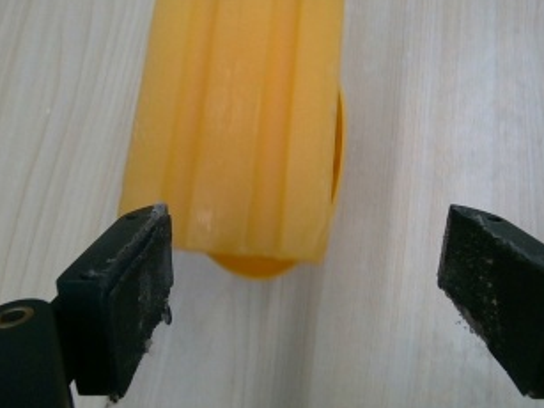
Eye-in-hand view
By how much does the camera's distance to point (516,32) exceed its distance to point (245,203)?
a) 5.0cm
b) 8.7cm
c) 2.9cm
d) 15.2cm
b
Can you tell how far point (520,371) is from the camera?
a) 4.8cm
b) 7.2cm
b
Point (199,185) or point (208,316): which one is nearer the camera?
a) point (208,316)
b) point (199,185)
b
